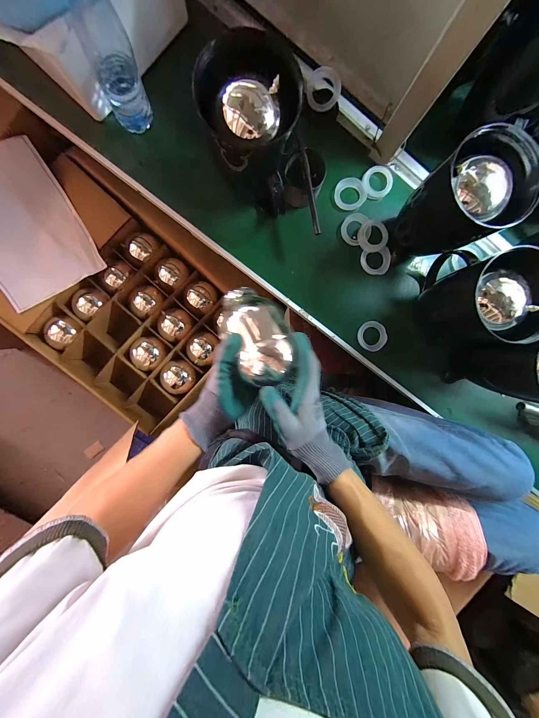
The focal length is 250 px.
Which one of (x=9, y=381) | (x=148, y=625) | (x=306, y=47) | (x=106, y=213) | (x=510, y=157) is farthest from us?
(x=9, y=381)

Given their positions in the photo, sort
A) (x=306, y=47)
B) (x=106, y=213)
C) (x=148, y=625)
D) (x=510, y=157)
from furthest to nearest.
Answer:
(x=106, y=213) → (x=306, y=47) → (x=510, y=157) → (x=148, y=625)

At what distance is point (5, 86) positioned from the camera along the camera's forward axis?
46.2 cm

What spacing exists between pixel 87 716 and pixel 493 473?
21.55 inches

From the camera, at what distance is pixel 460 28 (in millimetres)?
290

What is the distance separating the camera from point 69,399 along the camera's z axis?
4.080ft

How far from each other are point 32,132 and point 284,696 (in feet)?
3.33

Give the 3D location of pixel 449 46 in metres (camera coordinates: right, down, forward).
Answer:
(0.217, -0.377, 0.306)

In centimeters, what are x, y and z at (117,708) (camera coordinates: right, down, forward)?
(-5.9, 13.6, 9.9)

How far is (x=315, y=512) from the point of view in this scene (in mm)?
252

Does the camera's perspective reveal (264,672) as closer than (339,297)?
Yes

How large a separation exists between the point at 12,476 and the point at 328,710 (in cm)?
174.9

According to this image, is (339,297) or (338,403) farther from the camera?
(339,297)

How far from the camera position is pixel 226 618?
129 millimetres

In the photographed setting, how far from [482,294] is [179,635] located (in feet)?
1.67

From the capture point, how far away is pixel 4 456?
1231 millimetres

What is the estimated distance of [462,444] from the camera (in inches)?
17.08

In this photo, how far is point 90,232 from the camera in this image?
2.195ft

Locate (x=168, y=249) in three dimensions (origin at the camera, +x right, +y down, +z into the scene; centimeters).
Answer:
(-28.9, -31.4, 72.8)

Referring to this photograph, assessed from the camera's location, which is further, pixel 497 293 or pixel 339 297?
pixel 339 297

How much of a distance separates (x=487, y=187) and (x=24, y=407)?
180.0 cm

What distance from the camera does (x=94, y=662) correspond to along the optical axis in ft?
0.35

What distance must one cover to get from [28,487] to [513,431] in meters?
1.92
